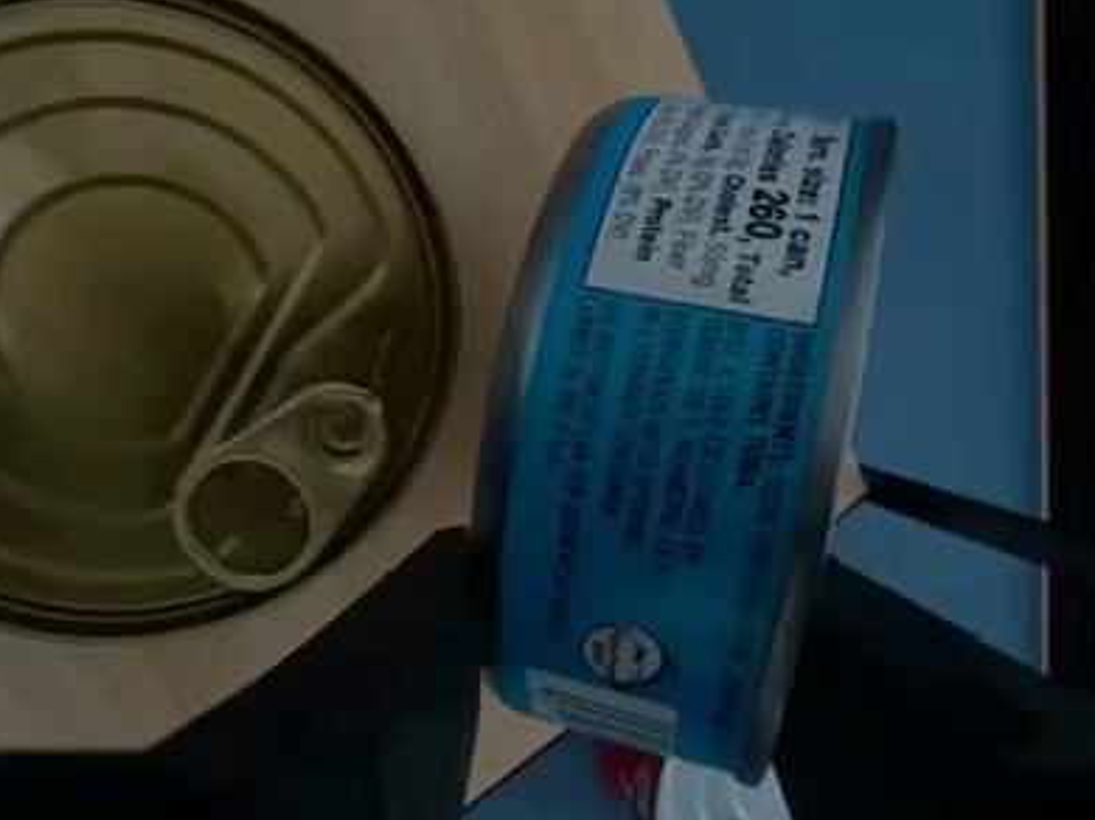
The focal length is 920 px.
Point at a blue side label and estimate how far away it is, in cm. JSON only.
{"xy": [641, 549], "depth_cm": 8.5}
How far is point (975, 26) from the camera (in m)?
0.261
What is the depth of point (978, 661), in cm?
7.1
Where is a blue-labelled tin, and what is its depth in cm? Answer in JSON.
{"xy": [672, 383], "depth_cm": 8.4}
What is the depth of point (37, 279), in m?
0.116
